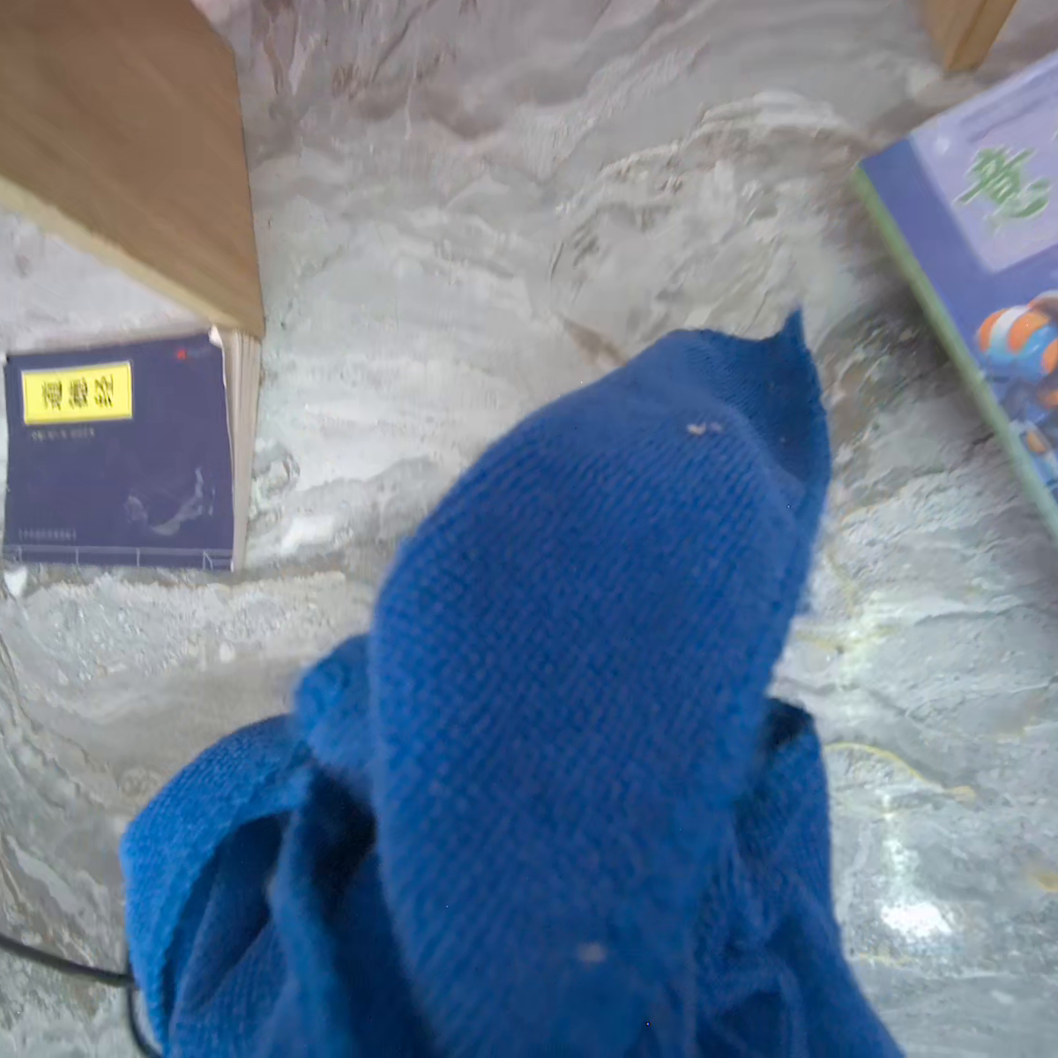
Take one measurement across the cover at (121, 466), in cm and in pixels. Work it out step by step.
Actual size ≈ 13.1 cm
Opposite edges: (120, 564), (123, 345)
Apparent size = sqrt((123 - 120)^2 + (564 - 345)^2) = 219 px
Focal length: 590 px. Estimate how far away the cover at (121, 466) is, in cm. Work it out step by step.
Distance = focal length * actual size / apparent size = 590 * 13.1 / 219 = 35.3 cm
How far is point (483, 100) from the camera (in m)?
0.356
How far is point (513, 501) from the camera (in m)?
0.066
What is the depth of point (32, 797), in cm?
37.5
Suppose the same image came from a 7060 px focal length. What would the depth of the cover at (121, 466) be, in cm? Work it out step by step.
Distance = focal length * actual size / apparent size = 7060 * 13.1 / 219 = 422.3 cm
